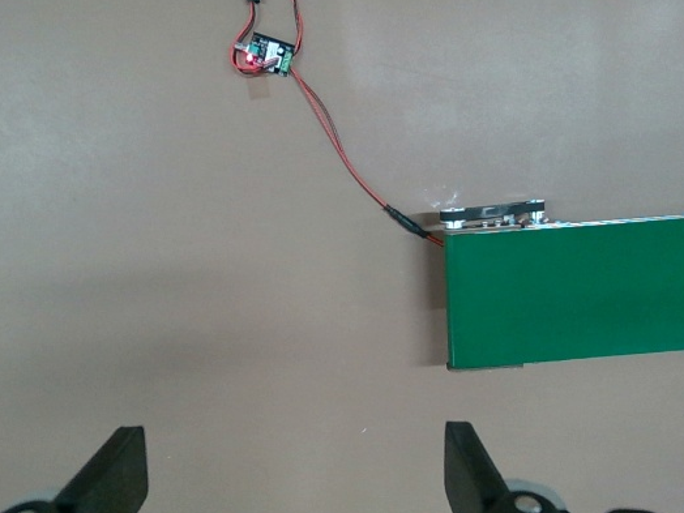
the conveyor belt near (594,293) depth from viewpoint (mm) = 550
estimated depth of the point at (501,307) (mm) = 551
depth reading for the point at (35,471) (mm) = 639
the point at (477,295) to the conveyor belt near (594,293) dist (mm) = 127
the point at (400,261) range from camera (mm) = 609
